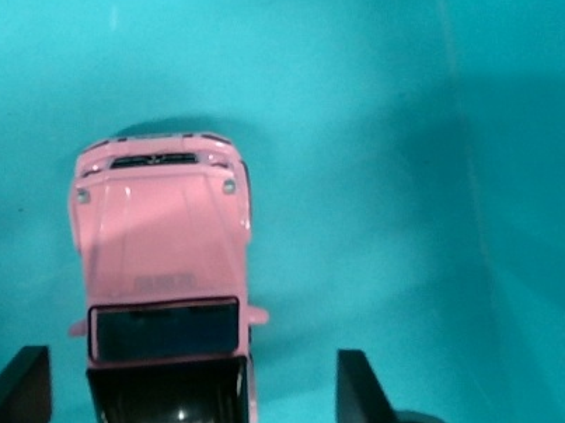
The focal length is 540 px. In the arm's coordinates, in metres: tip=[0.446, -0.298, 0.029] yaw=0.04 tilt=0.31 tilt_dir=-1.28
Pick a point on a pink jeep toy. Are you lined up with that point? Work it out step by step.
Pink jeep toy: at (161, 279)
Where the gripper would land: (199, 366)
Error right in the picture ≈ -0.009 m
Error up in the picture ≈ 0.031 m
Picture right, in the arm's axes = (cos(yaw), sin(yaw)) = (cos(0.04), sin(0.04)) = (0.999, 0.040)
Picture up, in the arm's axes = (-sin(yaw), cos(yaw)) = (-0.040, 0.999)
Move = error right * picture right + error up * picture up = -0.009 * (0.999, 0.040) + 0.031 * (-0.040, 0.999) = (-0.010, 0.031) m
Goal = tip + move = (0.446, -0.298) + (-0.010, 0.031) = (0.436, -0.267) m
Distance to move = sqrt((-0.010)^2 + 0.031^2) = 0.033 m
Lined up (within 0.02 m)? 0.033 >= 0.02, so no
